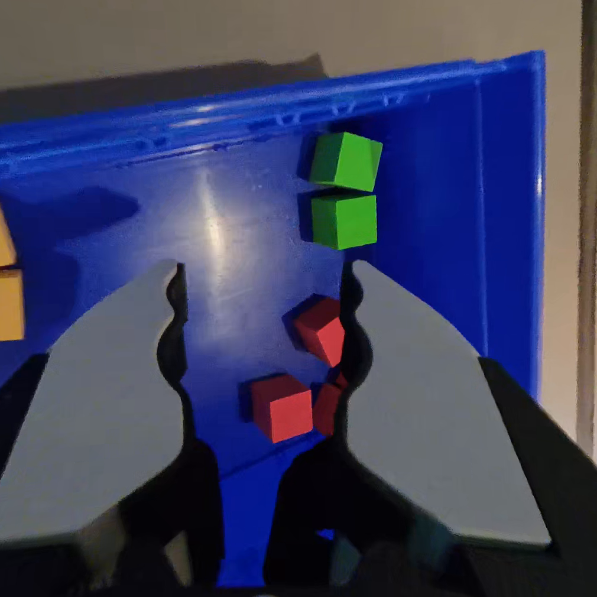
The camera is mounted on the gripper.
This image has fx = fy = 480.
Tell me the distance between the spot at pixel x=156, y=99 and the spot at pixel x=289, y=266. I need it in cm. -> Straight line: 10.9cm.
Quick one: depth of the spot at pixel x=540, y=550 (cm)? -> 6.4cm from the camera.
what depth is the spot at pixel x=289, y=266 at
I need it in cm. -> It's 26.8cm away.
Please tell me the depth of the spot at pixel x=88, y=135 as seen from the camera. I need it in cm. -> About 12.3cm.
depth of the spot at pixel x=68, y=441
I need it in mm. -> Estimated at 72mm.
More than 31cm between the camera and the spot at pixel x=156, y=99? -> no
